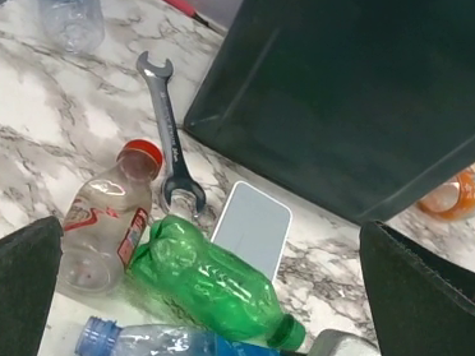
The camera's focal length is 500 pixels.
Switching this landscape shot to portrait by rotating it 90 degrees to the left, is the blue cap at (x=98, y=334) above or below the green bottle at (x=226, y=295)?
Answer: below
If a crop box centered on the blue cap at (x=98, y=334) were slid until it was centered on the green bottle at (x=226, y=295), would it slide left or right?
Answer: right
